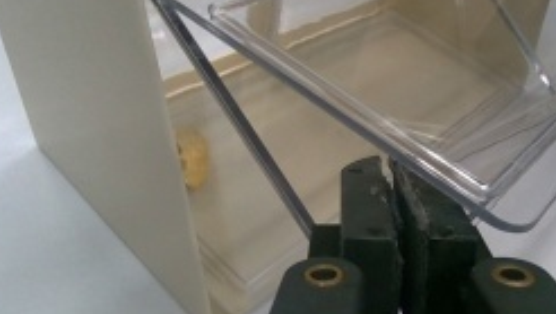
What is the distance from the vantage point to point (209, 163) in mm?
237

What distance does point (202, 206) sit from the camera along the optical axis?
21.9 cm

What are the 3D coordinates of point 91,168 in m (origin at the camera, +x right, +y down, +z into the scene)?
(-0.068, 0.005, 0.190)

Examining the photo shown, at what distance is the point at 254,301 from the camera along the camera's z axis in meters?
0.189

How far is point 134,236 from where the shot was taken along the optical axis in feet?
0.622

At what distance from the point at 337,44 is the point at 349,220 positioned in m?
0.247

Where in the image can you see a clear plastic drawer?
[446, 46]

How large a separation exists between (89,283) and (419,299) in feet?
0.484

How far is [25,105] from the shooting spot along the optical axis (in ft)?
0.711

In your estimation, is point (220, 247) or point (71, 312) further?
point (220, 247)

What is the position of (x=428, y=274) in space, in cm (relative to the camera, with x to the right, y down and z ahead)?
(2.5, 1.9, 7.7)

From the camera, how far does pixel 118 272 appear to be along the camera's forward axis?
19.6 centimetres

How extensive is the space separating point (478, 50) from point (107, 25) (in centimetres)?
26.5

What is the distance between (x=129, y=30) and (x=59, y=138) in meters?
0.100

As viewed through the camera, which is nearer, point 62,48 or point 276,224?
point 62,48

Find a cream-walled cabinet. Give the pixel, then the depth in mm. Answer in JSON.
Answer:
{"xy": [87, 91], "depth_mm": 159}

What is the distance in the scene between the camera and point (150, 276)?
0.640 ft

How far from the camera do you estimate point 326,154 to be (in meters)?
0.251

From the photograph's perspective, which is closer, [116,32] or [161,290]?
[116,32]
